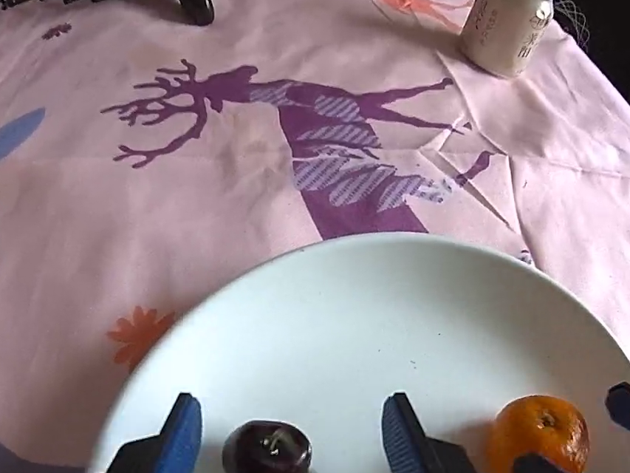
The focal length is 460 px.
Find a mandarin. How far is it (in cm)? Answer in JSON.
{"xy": [541, 435], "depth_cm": 14.9}
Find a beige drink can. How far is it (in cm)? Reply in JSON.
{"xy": [508, 21], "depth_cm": 28.6}
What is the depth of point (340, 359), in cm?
18.6
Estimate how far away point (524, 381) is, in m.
0.191
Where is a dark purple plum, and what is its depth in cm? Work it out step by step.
Location: (268, 455)
Edges: (221, 462), (312, 452)
Apparent size = √((312 − 221)² + (462 − 452)²) = 92 px
Actual size ≈ 3.1 cm
Distance from the camera = focal length × actual size ÷ apparent size = 460 × 3.1 ÷ 92 = 15.5 cm
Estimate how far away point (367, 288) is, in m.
0.188
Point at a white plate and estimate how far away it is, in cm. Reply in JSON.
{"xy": [364, 291], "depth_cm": 18.8}
